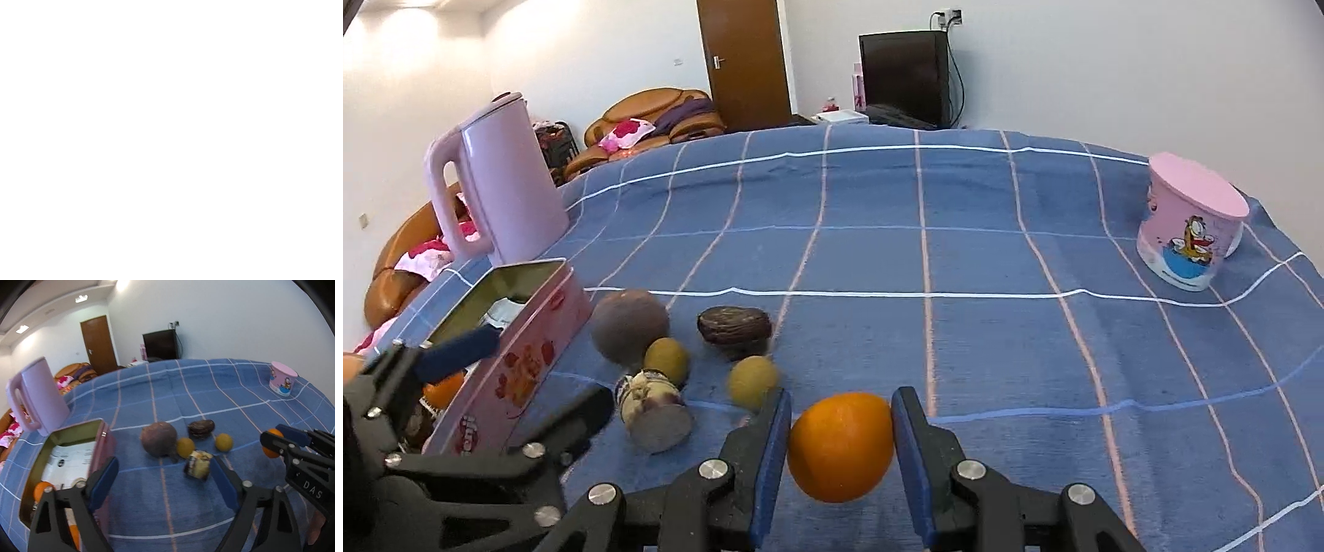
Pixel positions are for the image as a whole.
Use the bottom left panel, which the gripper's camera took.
For a two-finger grasp, how wide is the dark wrinkled fruit at x=200, y=428? A rough figure will do. Answer in a sentence.
Answer: The span of the dark wrinkled fruit at x=200, y=428 from edge to edge is 28 mm.
Do you know how wide the round brown fruit at x=159, y=438 is? A rough figure will do. Answer in a sentence.
Answer: Width-wise, the round brown fruit at x=159, y=438 comes in at 47 mm.
I'd like the real length of the dark wrinkled fruit at x=200, y=428, please. A rough figure will do. Answer in a sentence.
Answer: The length of the dark wrinkled fruit at x=200, y=428 is about 42 mm.
How far away does the blue checked tablecloth at x=209, y=397 sit from the point where this was shot? A rough figure will do. Answer in a sentence.
Answer: From the viewpoint of this photo, the blue checked tablecloth at x=209, y=397 is 283 mm away.
